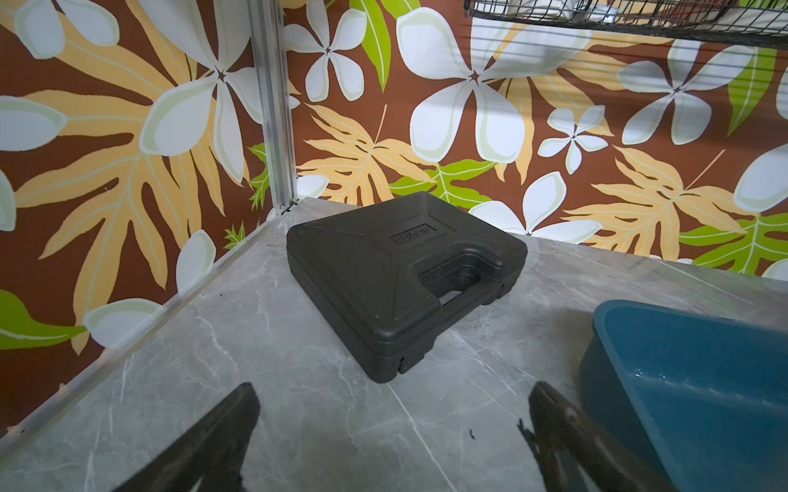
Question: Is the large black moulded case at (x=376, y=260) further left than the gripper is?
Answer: yes

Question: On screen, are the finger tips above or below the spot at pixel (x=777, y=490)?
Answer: above

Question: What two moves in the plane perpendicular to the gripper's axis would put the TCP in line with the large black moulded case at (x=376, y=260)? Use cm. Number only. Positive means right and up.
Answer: [-1.6, -5.0]

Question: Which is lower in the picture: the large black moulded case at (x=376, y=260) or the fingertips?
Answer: the fingertips

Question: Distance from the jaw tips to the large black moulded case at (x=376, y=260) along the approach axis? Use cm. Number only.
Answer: 17.5

